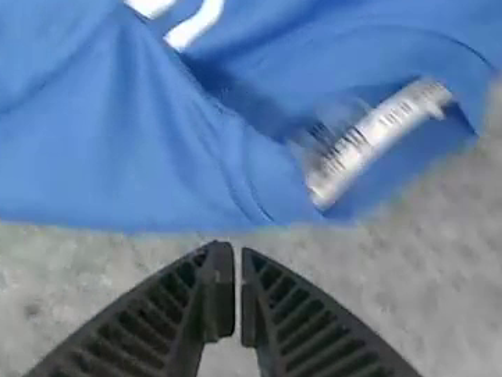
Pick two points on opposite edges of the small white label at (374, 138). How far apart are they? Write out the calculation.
True size ≈ 1.4 cm
Opposite edges: (360, 120), (384, 150)
Apparent size = √((384 − 360)² + (150 − 120)²) = 38 px
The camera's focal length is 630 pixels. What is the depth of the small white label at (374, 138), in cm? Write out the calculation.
Depth = focal length × true size / apparent size = 630 × 1.4 / 38 = 23.2 cm
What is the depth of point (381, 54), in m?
0.216
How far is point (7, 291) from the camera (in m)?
0.222
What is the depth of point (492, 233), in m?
0.244
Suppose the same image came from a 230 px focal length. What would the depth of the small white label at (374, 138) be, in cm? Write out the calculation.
Depth = focal length × true size / apparent size = 230 × 1.4 / 38 = 8.5 cm
